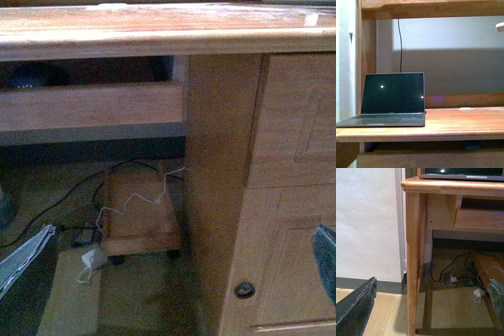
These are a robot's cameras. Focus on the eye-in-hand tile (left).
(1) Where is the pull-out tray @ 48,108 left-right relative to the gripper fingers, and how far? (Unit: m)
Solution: left: 0.137 m
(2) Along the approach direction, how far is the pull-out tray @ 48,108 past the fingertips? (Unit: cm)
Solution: 27.3 cm
